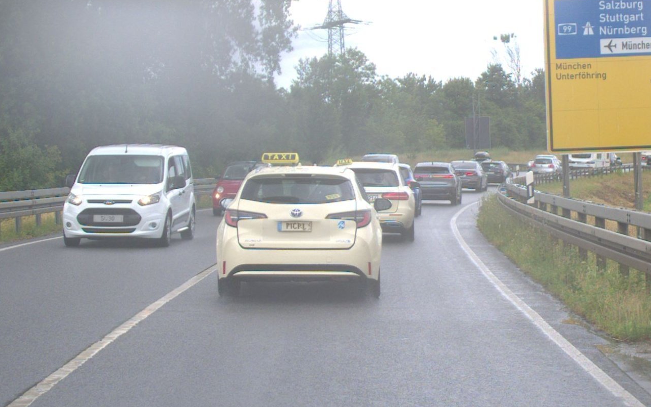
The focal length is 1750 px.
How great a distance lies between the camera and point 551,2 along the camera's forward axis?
3836 centimetres

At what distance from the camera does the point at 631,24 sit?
38.3 m

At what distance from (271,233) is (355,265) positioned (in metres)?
0.92

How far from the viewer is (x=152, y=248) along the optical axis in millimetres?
28123

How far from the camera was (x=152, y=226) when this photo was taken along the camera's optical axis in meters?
30.2

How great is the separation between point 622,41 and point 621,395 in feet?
90.9

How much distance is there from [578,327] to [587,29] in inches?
918

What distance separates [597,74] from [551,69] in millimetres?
1028

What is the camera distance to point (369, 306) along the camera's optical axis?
18077 millimetres

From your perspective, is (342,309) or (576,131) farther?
(576,131)

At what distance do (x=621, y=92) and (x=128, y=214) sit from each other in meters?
13.2

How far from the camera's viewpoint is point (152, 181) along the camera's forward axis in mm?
30722

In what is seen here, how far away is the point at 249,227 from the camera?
58.5ft

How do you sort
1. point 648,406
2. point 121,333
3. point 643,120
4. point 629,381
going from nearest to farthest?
point 648,406 < point 629,381 < point 121,333 < point 643,120

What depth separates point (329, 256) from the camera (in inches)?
701

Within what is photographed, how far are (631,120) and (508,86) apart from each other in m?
2.81

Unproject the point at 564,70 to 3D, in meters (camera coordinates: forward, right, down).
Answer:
(38.41, 5.27, -2.92)

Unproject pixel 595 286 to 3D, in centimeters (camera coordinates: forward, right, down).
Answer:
(1885, 292, 89)

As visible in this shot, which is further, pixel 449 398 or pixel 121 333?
pixel 121 333

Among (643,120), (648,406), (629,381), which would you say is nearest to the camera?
(648,406)

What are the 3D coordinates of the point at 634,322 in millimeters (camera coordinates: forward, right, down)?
(15667, 2771, 1060)

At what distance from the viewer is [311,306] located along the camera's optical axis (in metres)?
18.0

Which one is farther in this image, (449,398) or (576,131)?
(576,131)
